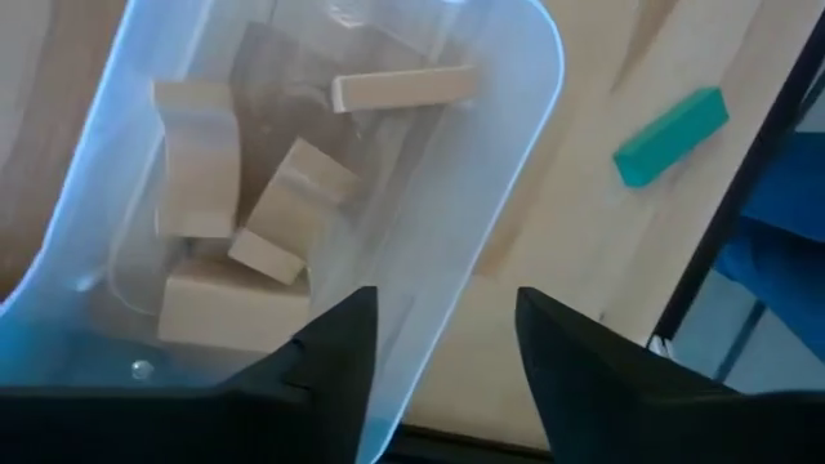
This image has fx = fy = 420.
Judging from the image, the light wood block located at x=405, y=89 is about 7 cm long.
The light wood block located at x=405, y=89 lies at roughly 18 cm from the camera.
